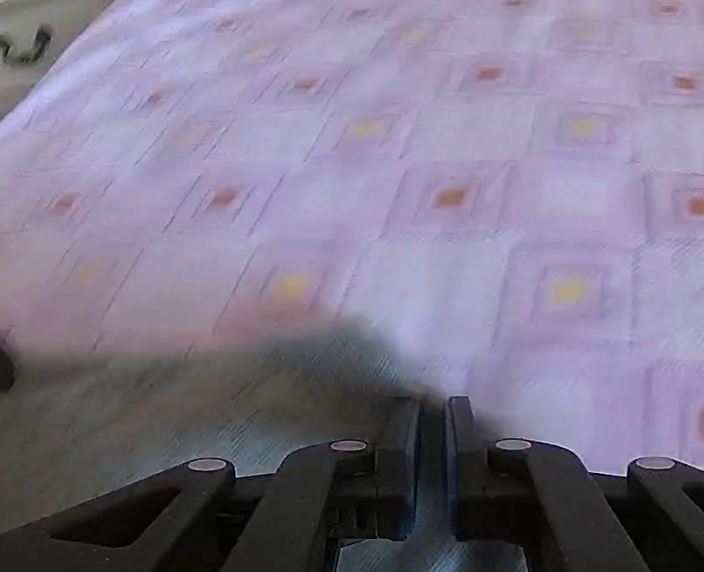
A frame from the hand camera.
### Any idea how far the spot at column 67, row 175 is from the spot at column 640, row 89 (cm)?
29.1 cm

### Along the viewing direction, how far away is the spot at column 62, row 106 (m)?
0.377 m

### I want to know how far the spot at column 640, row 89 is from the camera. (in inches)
10.6 in

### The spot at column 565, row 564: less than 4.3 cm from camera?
no

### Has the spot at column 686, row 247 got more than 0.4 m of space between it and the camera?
no

